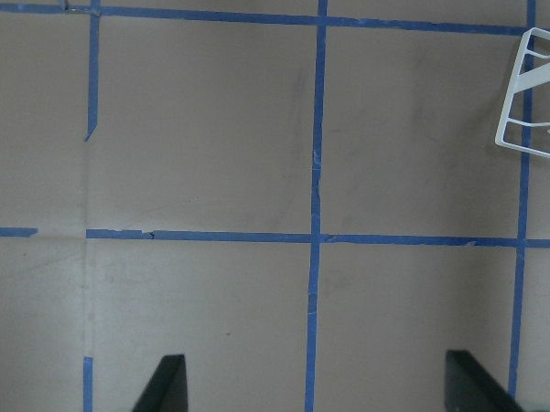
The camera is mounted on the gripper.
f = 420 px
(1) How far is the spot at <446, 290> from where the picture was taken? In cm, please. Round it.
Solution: Its depth is about 48 centimetres.
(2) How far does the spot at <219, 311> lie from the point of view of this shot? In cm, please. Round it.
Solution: Maybe 48 centimetres.
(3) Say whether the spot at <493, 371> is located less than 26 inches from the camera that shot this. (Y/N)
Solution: Y
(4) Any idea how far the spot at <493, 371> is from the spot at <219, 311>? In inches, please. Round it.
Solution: Estimated: 13 inches.
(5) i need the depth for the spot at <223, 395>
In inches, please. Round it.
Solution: The depth is 19 inches.
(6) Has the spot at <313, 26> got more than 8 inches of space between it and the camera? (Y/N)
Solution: Y
